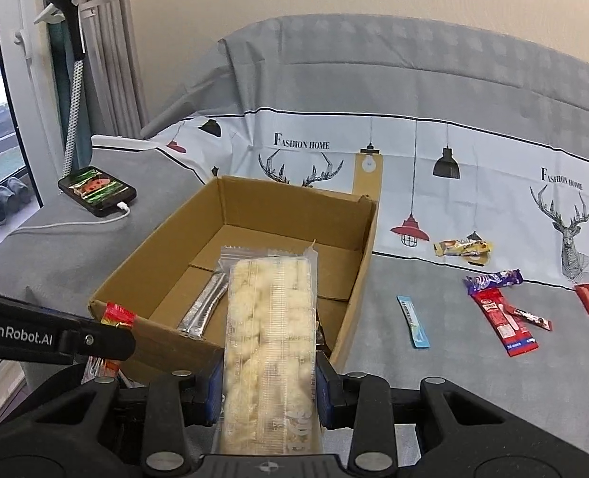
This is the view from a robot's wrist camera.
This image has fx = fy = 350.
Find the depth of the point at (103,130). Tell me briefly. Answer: Somewhere near 0.889 metres.
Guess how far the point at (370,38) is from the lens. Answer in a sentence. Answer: The camera is 0.704 metres from the point at (370,38).
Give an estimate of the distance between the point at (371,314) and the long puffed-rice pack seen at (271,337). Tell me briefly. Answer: Roughly 0.407 metres in a straight line.
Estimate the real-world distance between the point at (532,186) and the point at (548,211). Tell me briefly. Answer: About 0.064 metres apart.
